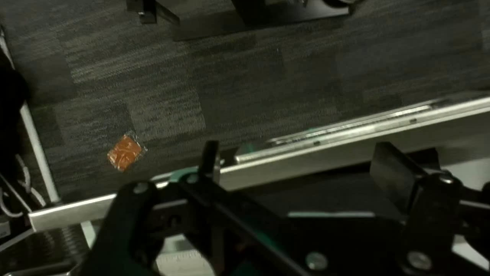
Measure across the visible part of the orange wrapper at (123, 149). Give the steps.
Actual span ≈ 12.7 cm
Opposite edges: (117, 142), (135, 162)
Span in the image = sqrt((135 - 117)^2 + (162 - 142)^2) = 27 px
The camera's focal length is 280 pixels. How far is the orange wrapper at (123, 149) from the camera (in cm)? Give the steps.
Distance = focal length * actual span / span in the image = 280 * 12.7 / 27 = 131.7 cm
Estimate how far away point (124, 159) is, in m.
1.344
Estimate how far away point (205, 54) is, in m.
1.226
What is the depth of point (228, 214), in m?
0.087
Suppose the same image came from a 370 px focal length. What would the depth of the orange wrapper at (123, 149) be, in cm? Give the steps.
Distance = focal length * actual span / span in the image = 370 * 12.7 / 27 = 174.0 cm
